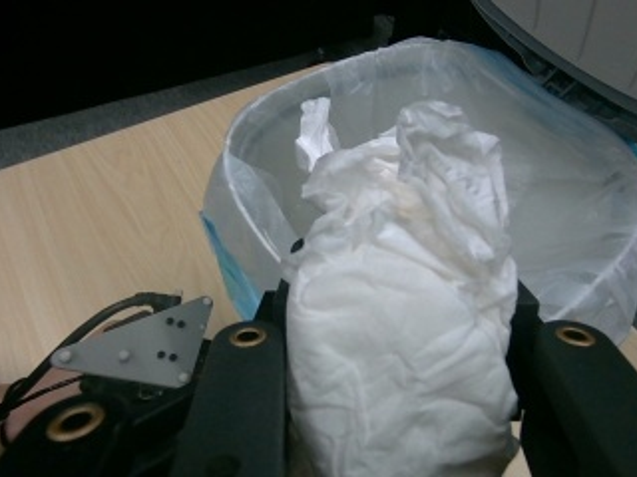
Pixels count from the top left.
> Nearer to camera: point (x=448, y=72), or point (x=492, y=263)?
point (x=492, y=263)
> What's farther from the viewpoint: point (x=468, y=322) or point (x=572, y=58)?
point (x=572, y=58)
> Looking at this photo, what's the depth of the tissue wad seen at (x=401, y=320) (centimetres)?
7.1
> When you look at this photo, can you tell me which of the two, point (x=632, y=251) or point (x=401, y=146), is positioned farther away from the camera that took it?
point (x=632, y=251)
> please estimate depth for point (x=319, y=297)
Answer in centimetres.
7.6
> How far off is the tissue wad seen at (x=401, y=320) from point (x=572, y=58) (centimetres)?
24.4
